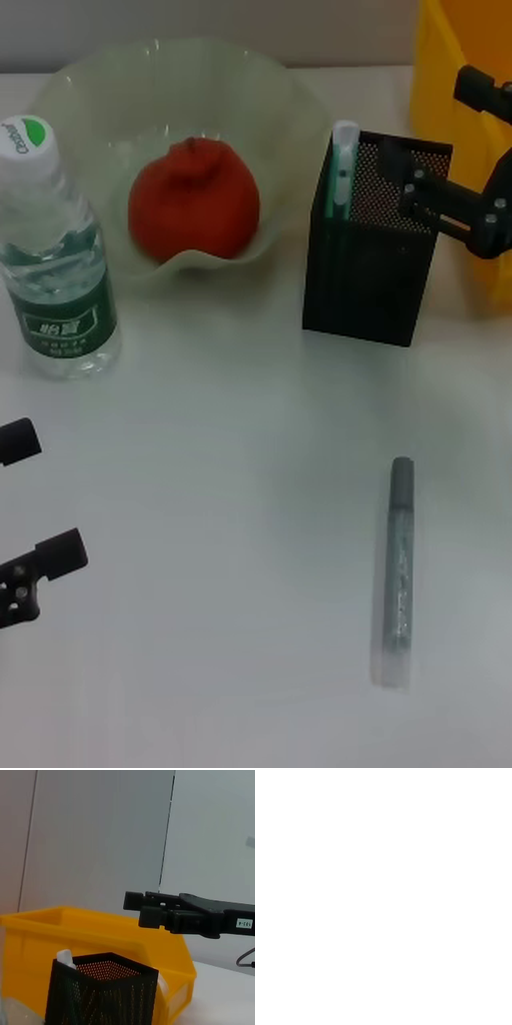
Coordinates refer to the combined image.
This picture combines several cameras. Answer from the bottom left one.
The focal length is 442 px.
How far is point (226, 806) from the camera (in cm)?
94.2
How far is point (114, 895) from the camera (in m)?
0.830
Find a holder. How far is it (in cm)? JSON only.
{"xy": [100, 992], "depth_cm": 36.8}
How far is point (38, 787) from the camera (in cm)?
62.3
